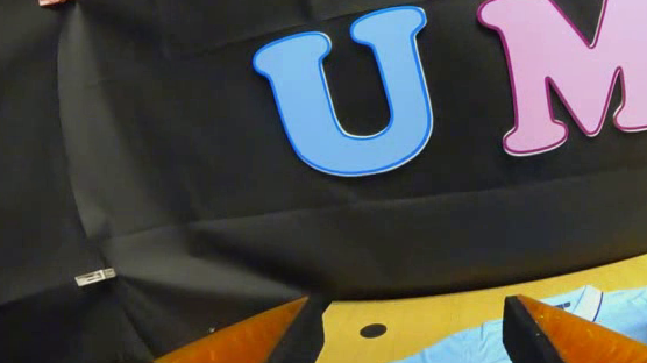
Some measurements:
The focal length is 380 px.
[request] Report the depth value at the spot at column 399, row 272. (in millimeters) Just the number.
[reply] 709
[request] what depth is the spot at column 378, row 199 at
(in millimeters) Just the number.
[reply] 655
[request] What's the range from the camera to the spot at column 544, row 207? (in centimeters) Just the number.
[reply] 58.1
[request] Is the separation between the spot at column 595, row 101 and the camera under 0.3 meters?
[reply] Nope.
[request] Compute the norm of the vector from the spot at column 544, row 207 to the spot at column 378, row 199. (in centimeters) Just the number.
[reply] 30.2
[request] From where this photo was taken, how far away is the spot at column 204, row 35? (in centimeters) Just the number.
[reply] 62.8
